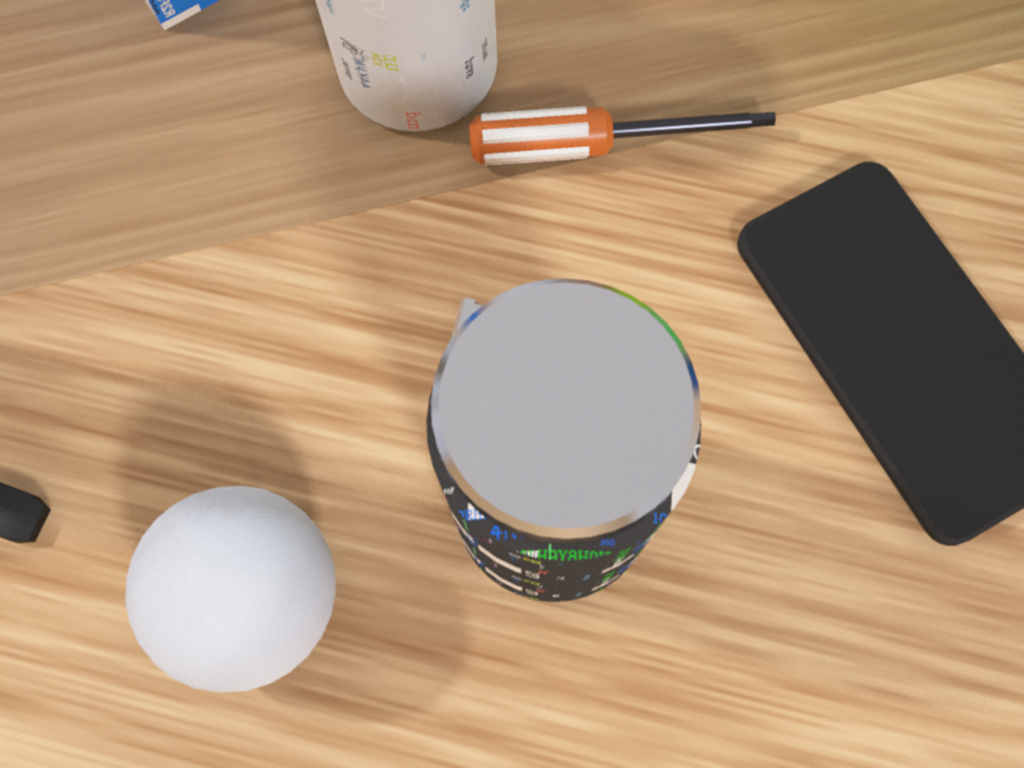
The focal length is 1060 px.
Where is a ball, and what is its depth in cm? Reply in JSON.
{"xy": [230, 589], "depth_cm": 31.7}
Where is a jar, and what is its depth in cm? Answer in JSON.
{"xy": [562, 434], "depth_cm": 25.2}
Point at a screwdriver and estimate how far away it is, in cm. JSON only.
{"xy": [581, 132], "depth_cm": 41.2}
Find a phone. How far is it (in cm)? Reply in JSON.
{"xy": [900, 345], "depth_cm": 39.7}
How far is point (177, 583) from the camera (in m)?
0.318
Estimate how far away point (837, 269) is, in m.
0.406
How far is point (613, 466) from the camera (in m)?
0.250
